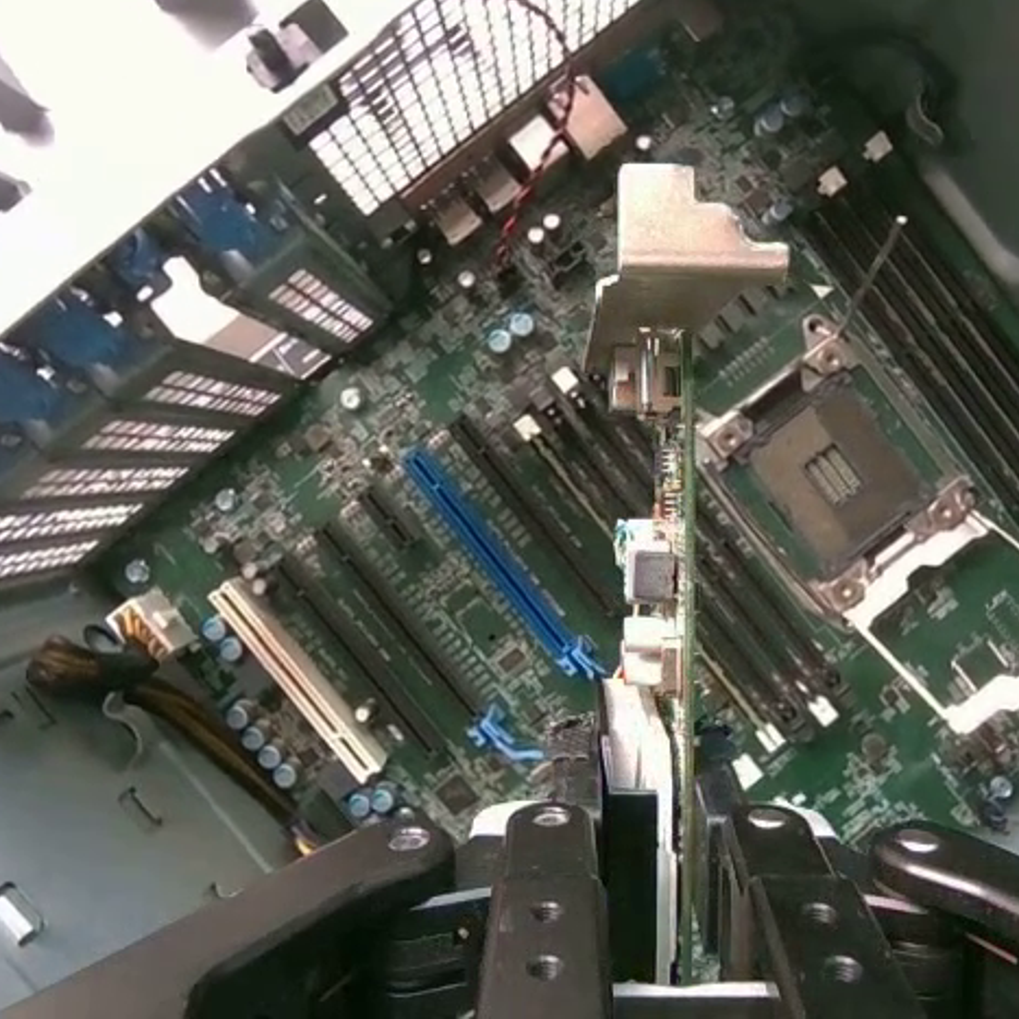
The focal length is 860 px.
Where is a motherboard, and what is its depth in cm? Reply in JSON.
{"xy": [904, 550], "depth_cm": 31.2}
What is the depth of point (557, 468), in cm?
28.5
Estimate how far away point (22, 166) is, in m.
0.318
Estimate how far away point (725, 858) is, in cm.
11.1
